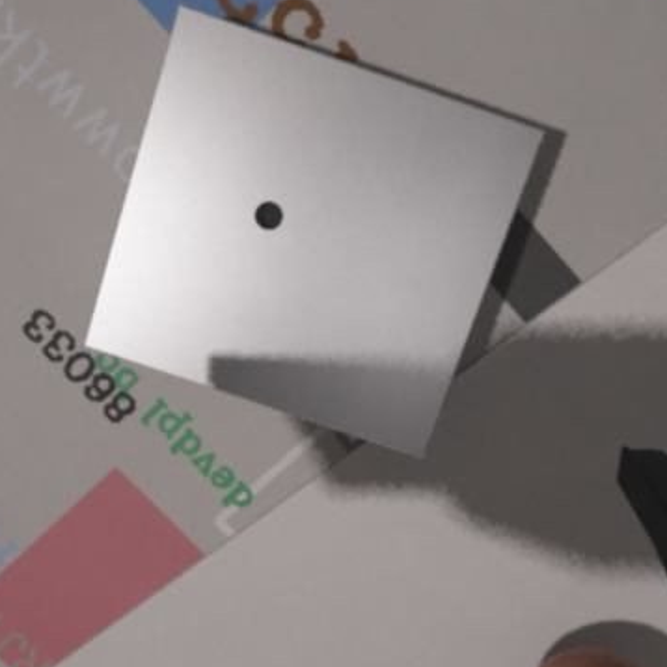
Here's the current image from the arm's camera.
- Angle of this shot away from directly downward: 11 degrees
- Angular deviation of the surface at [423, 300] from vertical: 90 degrees
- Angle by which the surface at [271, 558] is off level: 0 degrees
